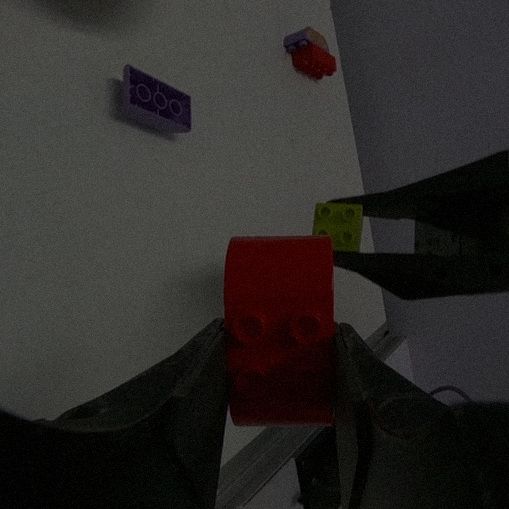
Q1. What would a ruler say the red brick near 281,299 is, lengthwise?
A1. 59 millimetres.

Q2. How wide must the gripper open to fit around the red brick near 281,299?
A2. 32 millimetres.

